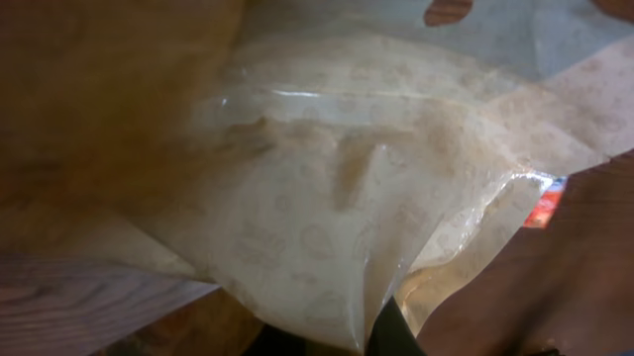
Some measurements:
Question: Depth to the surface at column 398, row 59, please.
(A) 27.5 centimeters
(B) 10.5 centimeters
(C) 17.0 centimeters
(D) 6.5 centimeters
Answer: (A)

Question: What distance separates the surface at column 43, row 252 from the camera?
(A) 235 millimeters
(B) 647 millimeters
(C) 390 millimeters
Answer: (A)

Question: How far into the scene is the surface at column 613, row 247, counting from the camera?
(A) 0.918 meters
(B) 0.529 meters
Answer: (B)

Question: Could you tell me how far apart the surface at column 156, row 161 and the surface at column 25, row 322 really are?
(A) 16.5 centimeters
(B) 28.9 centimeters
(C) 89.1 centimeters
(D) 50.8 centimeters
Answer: (A)

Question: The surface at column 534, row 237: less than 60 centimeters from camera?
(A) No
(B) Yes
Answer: (B)

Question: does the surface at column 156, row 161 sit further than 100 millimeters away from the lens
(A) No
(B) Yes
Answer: (B)

